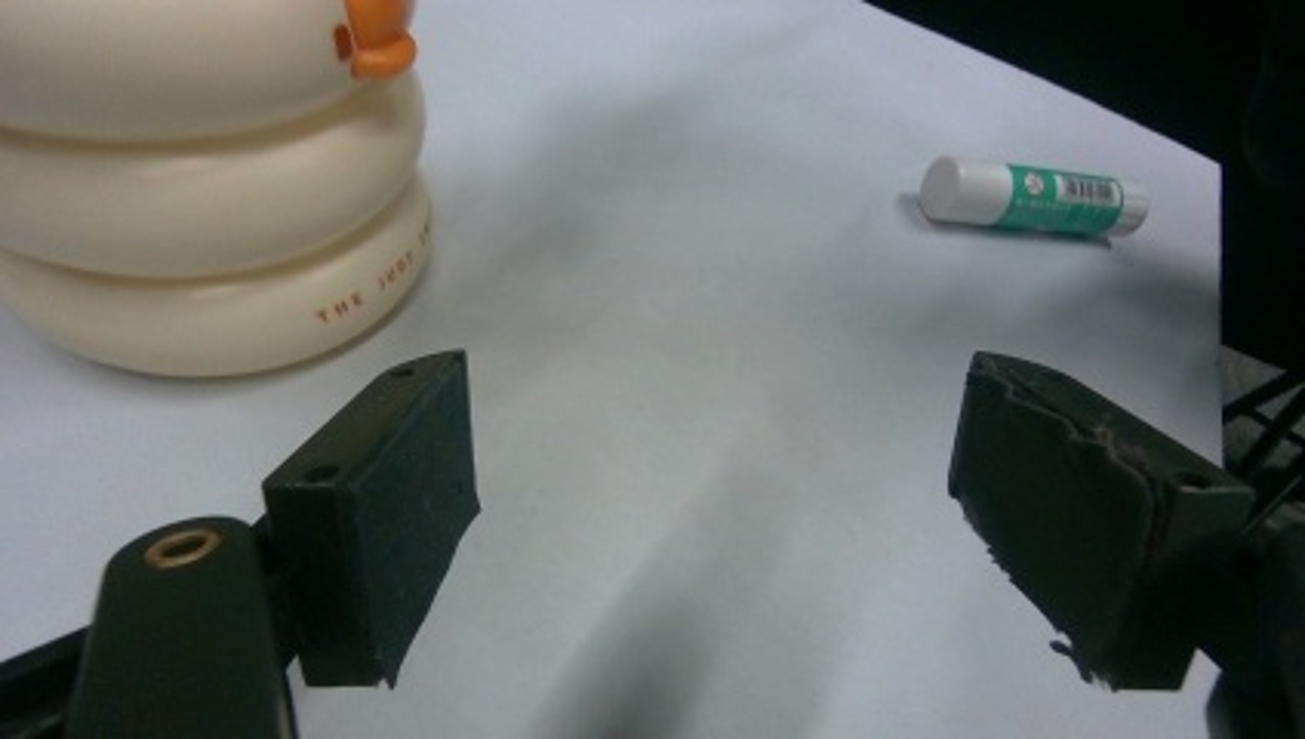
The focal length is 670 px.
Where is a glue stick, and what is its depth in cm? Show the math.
Position in the image: (1007, 195)
Opposite edges: (921, 186), (1145, 211)
Span in the image = √((1145 - 921)² + (211 - 186)²) = 225 px
True span ≈ 9.9 cm
Depth = focal length · true span / span in the image = 670 · 9.9 / 225 = 29.5 cm
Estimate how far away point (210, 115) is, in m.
0.115
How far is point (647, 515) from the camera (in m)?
0.167
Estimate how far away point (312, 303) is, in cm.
15.6
